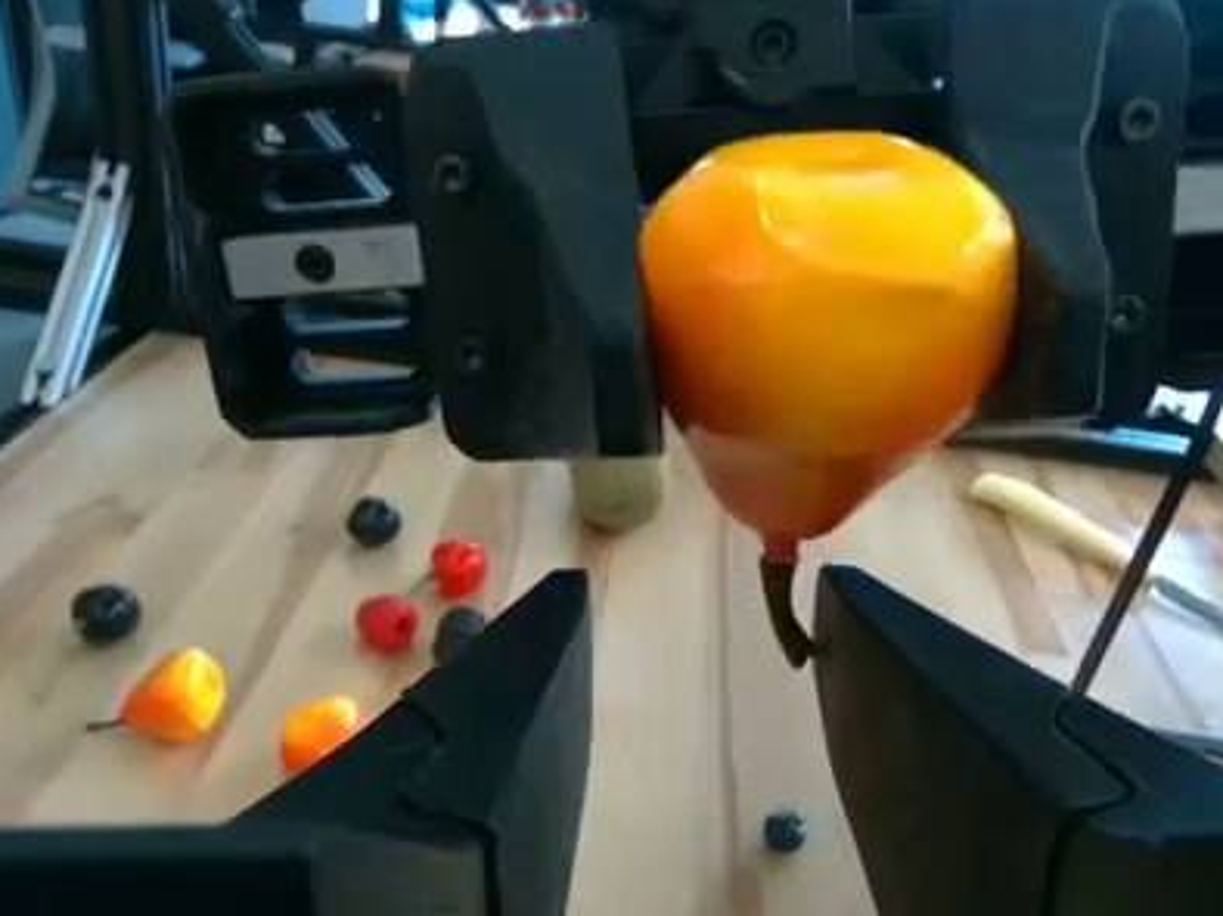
Would the dark berry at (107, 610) survive a crop that discards the left half of the image? Return JSON.
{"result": "no"}
Looking from the bottom of the picture upward, is the orange fruit at (830, 243) seen later than the dark berry? Return JSON.
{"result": "yes"}
For someone standing across from the camera and looking straight back at it, is the orange fruit at (830, 243) to the left or right of the dark berry? Return JSON.
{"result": "left"}
